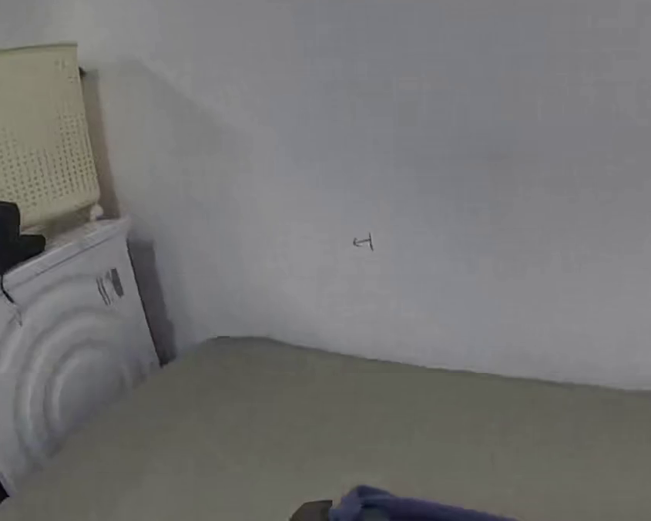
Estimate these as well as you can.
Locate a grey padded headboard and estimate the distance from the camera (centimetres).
I don't see any grey padded headboard in this image.
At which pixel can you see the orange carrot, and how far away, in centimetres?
I can't answer that: there isn't an orange carrot in the photo.
how far the olive-green bed seen at (x=401, y=453) from pixel (x=592, y=443)
about 34.6 cm
Could you estimate how far pixel (x=224, y=437) is from the camera?
about 73.0 cm
